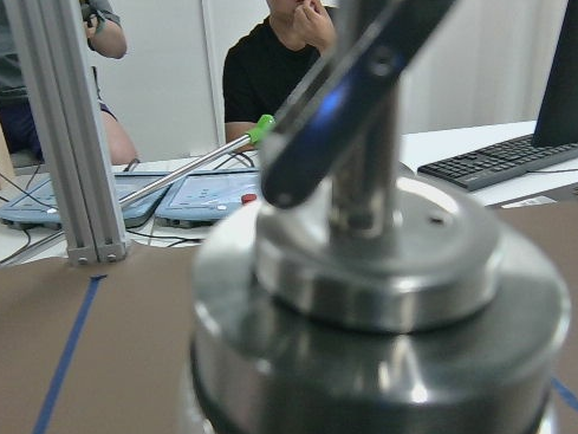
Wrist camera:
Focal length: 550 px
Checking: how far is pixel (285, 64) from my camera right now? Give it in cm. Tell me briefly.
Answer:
Pixel (285, 64) sits 149.2 cm from the camera.
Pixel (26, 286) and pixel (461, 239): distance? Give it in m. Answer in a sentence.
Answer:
Measured in 3D, the distance from pixel (26, 286) to pixel (461, 239) is 0.558 m.
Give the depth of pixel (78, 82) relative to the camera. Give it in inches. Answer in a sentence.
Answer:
The estimated depth of pixel (78, 82) from the camera is 21.9 in.
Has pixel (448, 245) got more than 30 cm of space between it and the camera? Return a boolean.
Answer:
False
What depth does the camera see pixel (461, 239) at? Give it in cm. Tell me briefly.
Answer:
From the lens, pixel (461, 239) is about 17.5 cm away.
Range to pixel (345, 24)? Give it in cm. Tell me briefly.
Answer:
Along the camera's viewing axis, pixel (345, 24) is 14.5 cm out.
